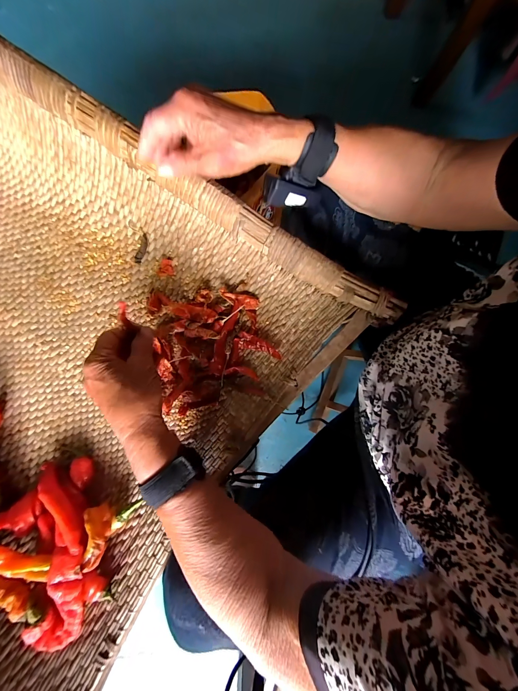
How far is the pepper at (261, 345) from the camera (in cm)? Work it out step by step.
Edge pixels: (235, 339), (281, 355)
True span ≈ 6.7 cm
Span in pixels = √((281 − 235)² + (355 − 339)²) = 49 px
Focal length ≈ 260 px
Distance from the camera = focal length × true span / span in pixels = 260 × 6.7 / 49 = 35.6 cm
